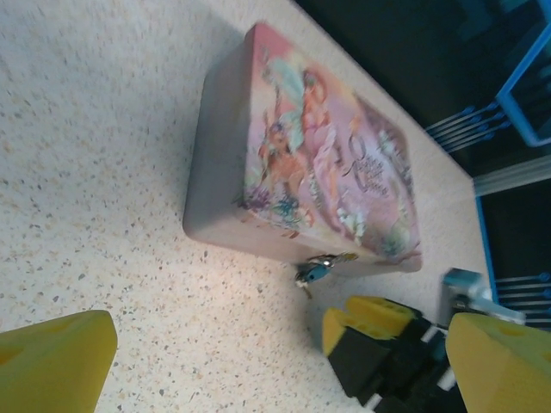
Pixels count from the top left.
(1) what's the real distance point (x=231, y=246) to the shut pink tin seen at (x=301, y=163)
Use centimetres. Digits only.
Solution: 9.4
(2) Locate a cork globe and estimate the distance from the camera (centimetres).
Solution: Not in this picture.
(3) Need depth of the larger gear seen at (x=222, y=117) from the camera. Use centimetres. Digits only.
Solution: Can't see any larger gear.
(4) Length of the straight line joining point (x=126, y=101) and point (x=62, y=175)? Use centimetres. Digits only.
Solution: 8.3
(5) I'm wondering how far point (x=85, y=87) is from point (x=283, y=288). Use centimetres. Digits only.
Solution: 24.4
